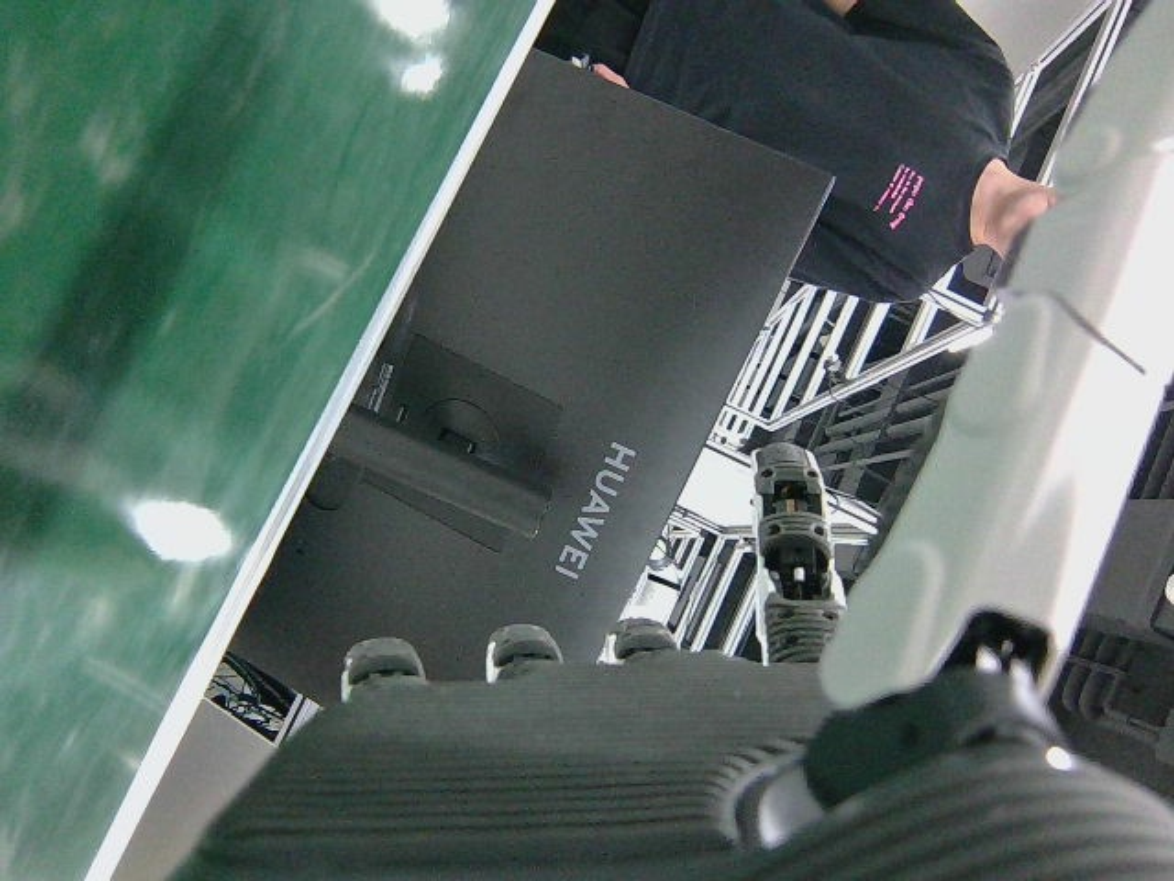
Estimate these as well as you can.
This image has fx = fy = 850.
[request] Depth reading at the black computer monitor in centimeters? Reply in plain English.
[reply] Approximately 58.9 centimeters.
